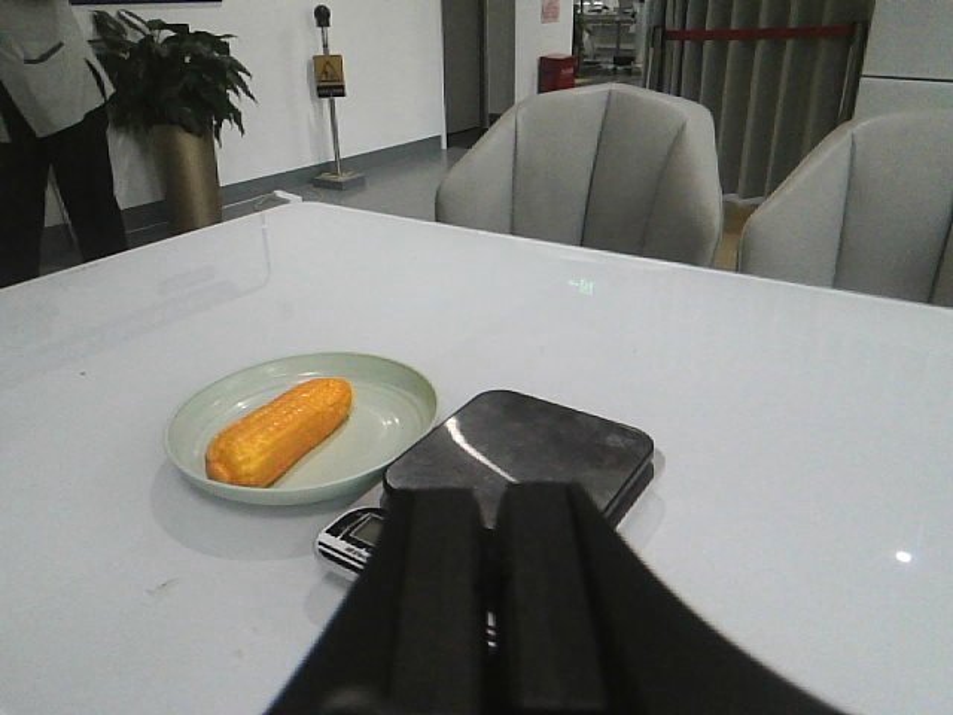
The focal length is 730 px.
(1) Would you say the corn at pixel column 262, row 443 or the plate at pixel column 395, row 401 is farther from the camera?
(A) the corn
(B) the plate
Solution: B
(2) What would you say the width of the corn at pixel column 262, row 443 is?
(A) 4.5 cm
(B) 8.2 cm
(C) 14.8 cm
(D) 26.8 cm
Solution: A
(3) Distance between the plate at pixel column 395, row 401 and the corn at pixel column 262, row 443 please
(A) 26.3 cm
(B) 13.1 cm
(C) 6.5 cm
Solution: B
